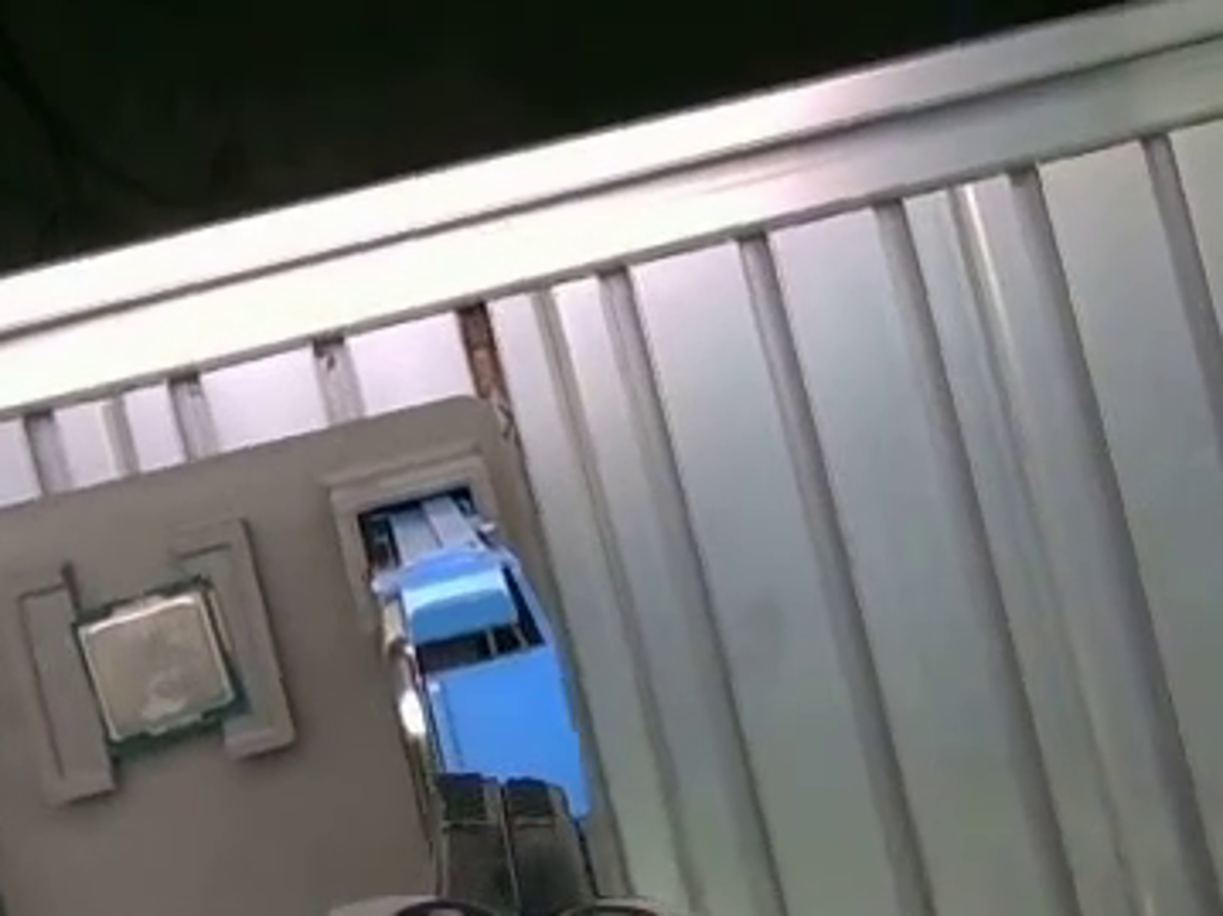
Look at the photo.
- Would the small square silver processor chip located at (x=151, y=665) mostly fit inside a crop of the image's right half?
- No
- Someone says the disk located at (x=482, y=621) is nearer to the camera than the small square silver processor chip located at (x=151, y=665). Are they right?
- Yes
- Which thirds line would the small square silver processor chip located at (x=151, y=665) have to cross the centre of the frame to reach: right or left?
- Right
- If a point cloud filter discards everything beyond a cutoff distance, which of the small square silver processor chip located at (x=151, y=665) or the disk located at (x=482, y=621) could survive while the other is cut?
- The disk
